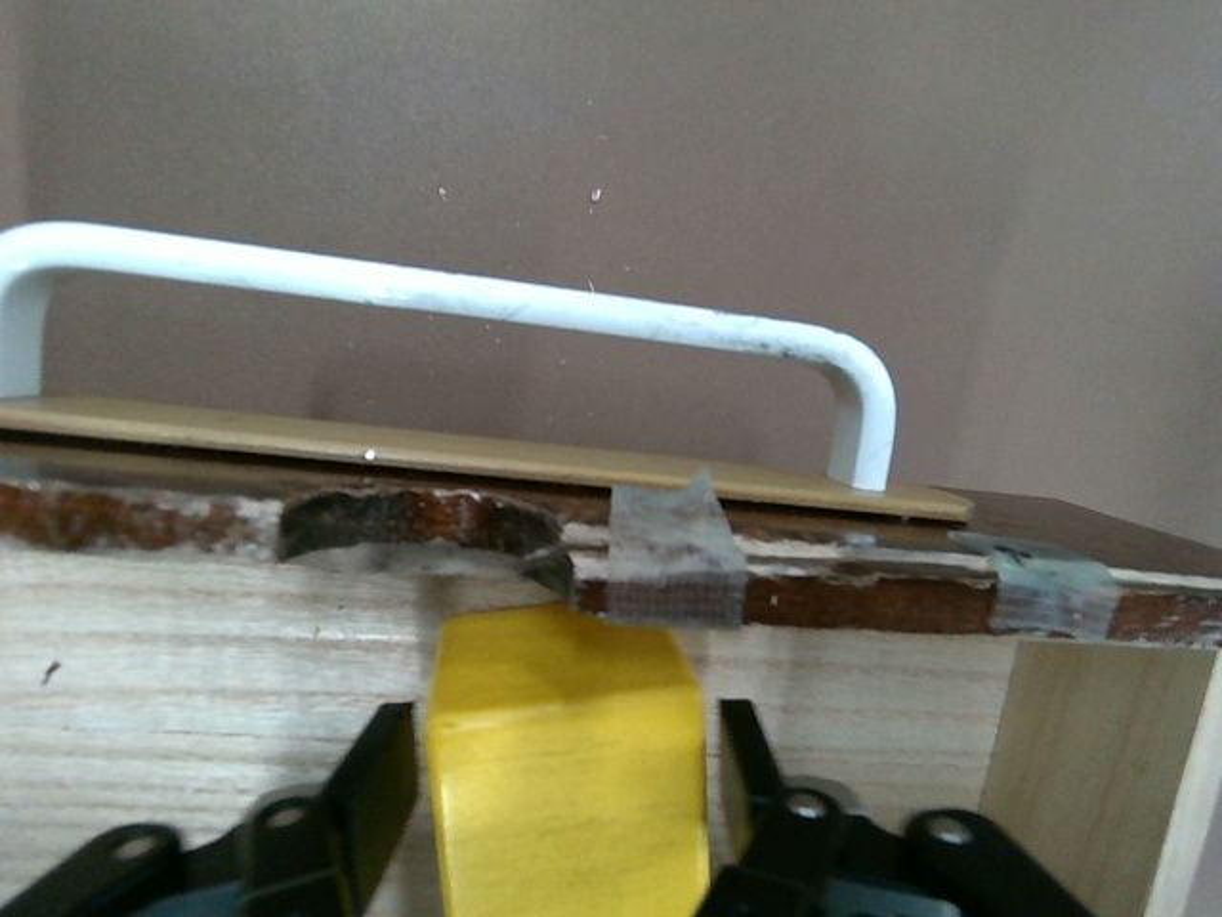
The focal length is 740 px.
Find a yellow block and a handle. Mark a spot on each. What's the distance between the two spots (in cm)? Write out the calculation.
Yellow block: at (566, 717), depth ≈ 12.2 cm
Handle: at (41, 253), depth ≈ 11.5 cm
Gap in the image plane ≈ 11.1 cm
Depth gap = 12.2 - 11.5 = 0.7 cm
Distance = √(gap in the image plane² + depth gap²) = √(11.1² + 0.7²) = 11.1 cm
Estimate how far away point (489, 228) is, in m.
0.264
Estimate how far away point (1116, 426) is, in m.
0.322
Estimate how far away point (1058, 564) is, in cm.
11.6
